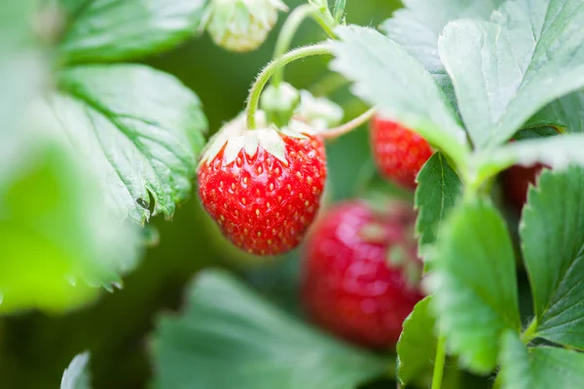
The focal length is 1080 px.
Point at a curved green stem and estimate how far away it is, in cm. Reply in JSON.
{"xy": [273, 70], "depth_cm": 21.7}
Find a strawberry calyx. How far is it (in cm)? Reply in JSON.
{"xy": [253, 139], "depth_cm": 22.7}
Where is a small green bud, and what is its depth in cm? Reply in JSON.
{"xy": [319, 111], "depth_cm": 25.7}
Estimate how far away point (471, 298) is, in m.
0.186
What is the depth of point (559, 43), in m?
0.216
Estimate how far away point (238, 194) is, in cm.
22.8
